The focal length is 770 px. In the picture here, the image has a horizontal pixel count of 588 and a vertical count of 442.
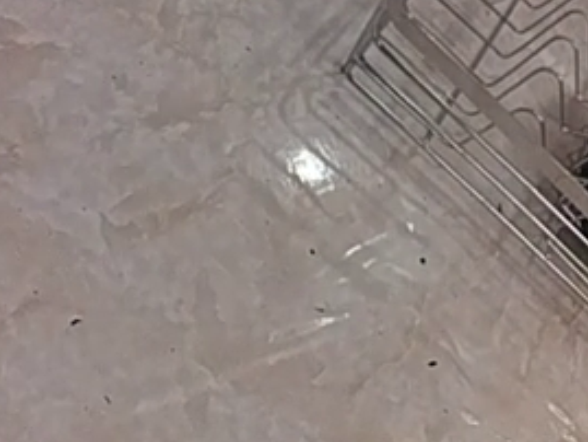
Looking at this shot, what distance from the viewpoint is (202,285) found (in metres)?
0.398

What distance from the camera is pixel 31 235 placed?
0.367m

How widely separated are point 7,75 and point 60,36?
37mm

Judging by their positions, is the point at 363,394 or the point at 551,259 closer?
the point at 363,394

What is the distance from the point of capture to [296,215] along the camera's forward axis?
431 mm

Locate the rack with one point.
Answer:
(457, 90)

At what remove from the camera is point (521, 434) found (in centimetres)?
45.6

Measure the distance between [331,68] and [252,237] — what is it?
4.77 inches

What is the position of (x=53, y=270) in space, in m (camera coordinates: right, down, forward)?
(-0.118, 0.025, 0.368)

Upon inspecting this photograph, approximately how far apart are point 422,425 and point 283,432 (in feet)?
0.282

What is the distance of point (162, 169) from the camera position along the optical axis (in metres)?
0.405

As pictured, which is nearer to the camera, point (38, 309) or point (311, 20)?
point (38, 309)

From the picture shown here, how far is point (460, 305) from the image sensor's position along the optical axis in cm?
46.1

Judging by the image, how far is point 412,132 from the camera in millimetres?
479

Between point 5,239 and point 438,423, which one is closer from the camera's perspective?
point 5,239

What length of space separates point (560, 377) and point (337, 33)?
266mm

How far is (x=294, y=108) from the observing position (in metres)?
0.448

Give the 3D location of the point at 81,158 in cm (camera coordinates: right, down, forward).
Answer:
(-10.9, -3.0, 38.7)
